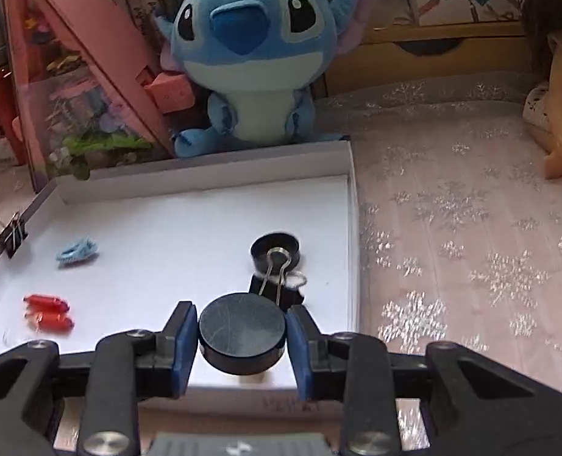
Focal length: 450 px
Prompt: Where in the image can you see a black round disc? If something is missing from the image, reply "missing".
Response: x=242, y=332

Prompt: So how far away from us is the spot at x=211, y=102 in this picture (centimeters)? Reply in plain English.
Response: Estimated at 41.0 centimeters.

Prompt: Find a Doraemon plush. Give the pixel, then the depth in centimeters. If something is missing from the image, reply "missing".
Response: missing

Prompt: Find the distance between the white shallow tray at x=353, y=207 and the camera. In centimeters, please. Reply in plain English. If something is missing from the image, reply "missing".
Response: Depth: 31.9 centimeters.

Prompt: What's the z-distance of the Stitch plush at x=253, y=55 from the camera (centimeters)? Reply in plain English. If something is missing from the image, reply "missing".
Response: About 35.0 centimeters.

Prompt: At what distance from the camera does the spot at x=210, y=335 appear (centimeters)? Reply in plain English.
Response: The depth is 14.7 centimeters.

